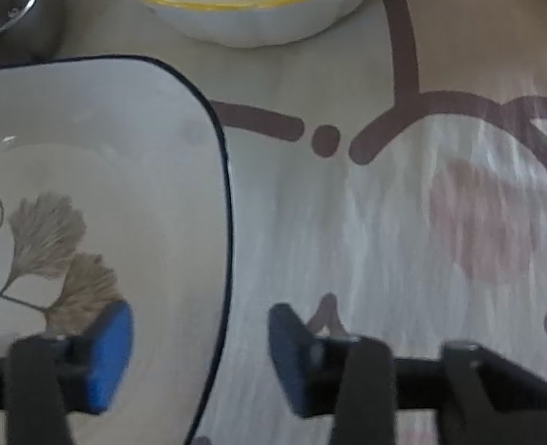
What's the distance from my viewpoint to the patterned tablecloth at pixel (487, 207)? 20.0cm
Could you work out the distance between the patterned tablecloth at pixel (487, 207) and the white square plate at pixel (58, 151)? 18.3cm
How far is the surface at (485, 297) from the surface at (139, 207)? 13.9cm
I'd like to know which is nearer the camera: the white square plate at pixel (58, 151) or the surface at (485, 297). The surface at (485, 297)
Is distance camera to the surface at (268, 62) smaller than 10cm? No
Roughly how far is the surface at (120, 98) from the surface at (417, 327) in the actual scene? 14.2cm
